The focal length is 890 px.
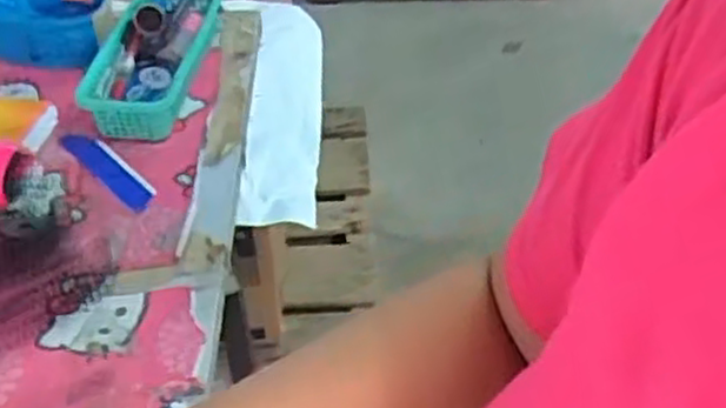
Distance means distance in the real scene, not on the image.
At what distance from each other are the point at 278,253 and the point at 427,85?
2.312ft

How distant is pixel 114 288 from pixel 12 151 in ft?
0.52

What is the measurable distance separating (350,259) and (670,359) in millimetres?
1330

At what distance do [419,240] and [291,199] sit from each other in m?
0.53

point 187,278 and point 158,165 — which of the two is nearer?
point 187,278

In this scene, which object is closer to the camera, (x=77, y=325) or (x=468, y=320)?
(x=468, y=320)

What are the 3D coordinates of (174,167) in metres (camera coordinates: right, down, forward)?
(-0.169, -0.033, 0.802)

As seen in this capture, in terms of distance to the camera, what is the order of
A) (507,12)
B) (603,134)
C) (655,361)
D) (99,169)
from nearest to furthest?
(655,361) < (603,134) < (99,169) < (507,12)

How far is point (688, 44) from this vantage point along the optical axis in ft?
0.91

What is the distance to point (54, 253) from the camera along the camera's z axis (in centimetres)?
71.2

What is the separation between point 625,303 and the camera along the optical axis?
0.27 meters

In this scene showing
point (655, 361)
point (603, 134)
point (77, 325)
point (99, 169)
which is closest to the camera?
point (655, 361)

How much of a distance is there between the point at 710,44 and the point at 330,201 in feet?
4.63

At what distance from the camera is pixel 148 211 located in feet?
2.47

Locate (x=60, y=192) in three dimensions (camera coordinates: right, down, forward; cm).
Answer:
(-25.9, -1.0, 77.0)

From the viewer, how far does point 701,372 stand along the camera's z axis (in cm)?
23.4

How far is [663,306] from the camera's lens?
253mm

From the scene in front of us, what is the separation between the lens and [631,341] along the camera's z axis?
25.9 centimetres

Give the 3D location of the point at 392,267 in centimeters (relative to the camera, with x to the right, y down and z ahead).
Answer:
(5.4, 11.7, 163.7)

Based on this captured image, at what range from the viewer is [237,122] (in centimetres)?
84.7

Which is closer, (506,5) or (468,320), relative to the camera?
(468,320)

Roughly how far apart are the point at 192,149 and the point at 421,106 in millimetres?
1229

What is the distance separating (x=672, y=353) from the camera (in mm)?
244
